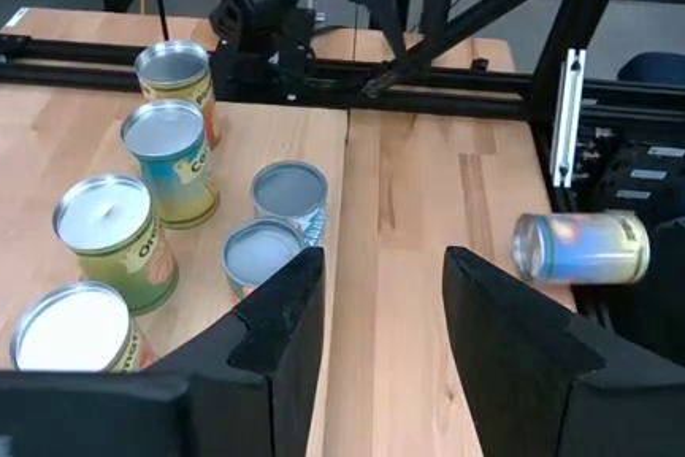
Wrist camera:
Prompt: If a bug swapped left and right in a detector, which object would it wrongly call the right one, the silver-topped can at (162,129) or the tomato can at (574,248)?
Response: the silver-topped can

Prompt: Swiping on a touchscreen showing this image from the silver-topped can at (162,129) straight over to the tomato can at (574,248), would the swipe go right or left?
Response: right

